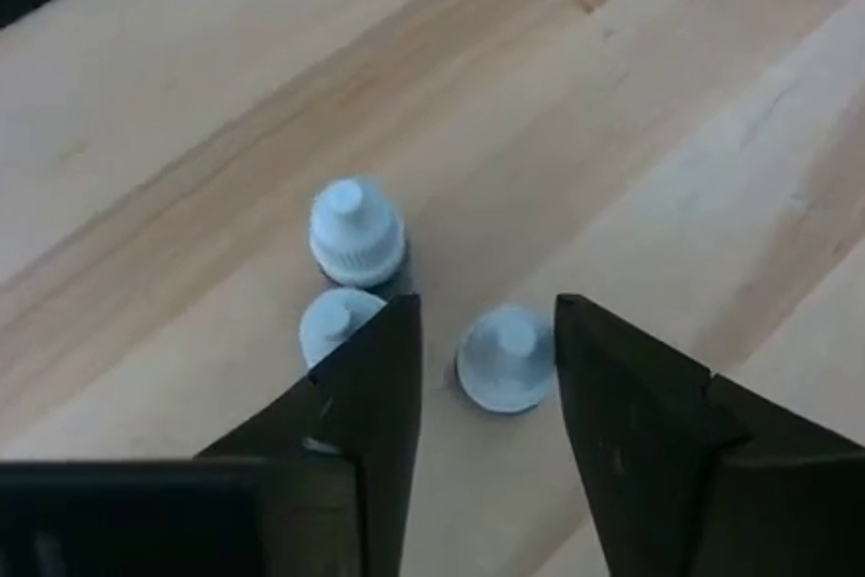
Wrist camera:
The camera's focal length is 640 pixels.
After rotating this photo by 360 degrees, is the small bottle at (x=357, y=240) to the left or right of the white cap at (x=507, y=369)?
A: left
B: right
A: left
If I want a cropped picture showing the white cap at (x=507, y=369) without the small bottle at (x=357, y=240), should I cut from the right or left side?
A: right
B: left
B: left
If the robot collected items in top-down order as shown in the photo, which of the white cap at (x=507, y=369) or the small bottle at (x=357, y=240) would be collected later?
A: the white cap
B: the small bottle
A: the white cap
